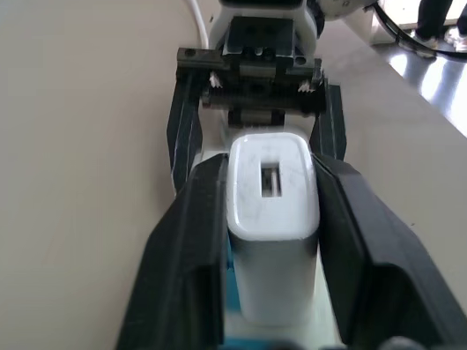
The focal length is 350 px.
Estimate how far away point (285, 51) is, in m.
0.172
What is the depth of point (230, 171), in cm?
9.4
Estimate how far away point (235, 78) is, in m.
0.187
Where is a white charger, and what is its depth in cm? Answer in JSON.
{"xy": [270, 230], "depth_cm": 8.0}
